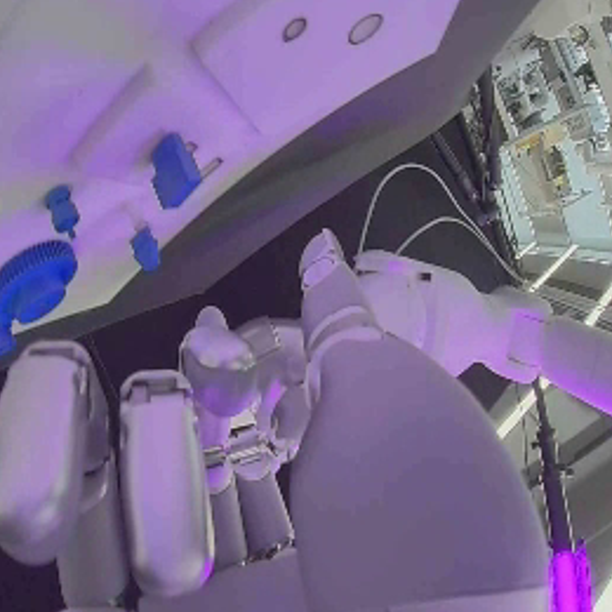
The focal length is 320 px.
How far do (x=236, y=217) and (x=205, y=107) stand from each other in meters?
0.25

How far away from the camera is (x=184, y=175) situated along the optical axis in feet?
0.48

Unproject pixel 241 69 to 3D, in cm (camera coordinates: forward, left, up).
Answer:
(13.8, 3.0, 9.2)

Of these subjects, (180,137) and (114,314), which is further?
(114,314)

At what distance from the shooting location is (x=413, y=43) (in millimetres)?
204

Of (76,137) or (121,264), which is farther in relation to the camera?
(121,264)

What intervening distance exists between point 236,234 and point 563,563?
0.81m

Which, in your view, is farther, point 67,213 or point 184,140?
point 184,140

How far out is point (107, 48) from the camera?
8.7 centimetres

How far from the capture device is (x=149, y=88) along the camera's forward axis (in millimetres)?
116

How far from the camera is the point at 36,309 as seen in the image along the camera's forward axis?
6.35 inches

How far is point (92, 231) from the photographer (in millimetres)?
187

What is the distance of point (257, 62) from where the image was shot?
0.460ft

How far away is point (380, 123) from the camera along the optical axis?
0.37m

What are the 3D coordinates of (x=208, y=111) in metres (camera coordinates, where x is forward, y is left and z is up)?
(0.158, 0.052, 0.086)

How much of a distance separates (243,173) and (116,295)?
0.661 feet

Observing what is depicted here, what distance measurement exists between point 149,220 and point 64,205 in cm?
11.0

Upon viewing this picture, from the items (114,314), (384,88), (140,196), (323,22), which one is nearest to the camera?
(323,22)

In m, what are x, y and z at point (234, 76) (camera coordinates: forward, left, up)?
(0.140, 0.034, 0.090)

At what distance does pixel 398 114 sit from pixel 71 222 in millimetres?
369

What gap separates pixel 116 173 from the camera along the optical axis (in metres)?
0.14

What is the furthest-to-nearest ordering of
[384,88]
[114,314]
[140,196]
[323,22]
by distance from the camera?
[114,314] → [384,88] → [140,196] → [323,22]
